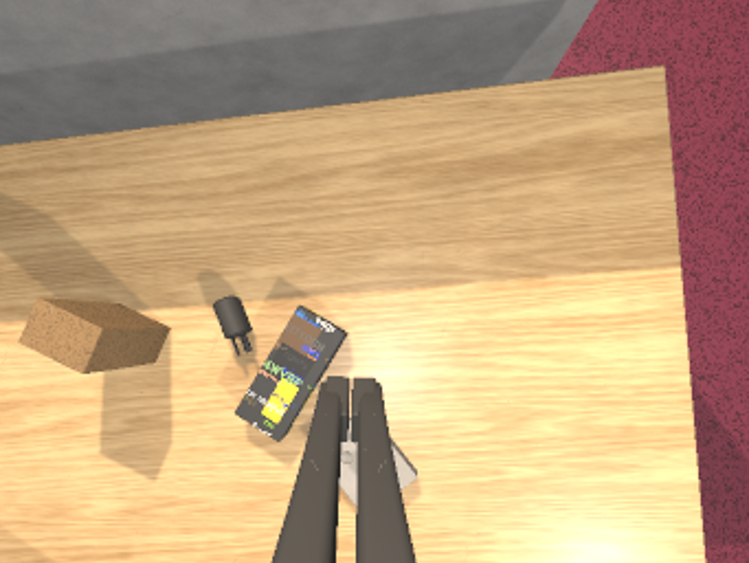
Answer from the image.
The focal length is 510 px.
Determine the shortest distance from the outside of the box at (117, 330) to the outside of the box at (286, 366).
approximately 0.104 m

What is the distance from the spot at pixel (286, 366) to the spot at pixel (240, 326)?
approximately 0.058 m

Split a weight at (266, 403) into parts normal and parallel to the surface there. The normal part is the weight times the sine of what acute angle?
approximately 90°

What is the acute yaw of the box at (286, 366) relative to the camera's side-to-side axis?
approximately 59°

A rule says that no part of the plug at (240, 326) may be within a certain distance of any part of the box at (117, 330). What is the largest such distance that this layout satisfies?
approximately 0.058 m

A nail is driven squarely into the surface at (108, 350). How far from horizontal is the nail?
approximately 0°

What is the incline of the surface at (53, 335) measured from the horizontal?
approximately 0°

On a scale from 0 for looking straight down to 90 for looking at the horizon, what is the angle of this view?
approximately 6°

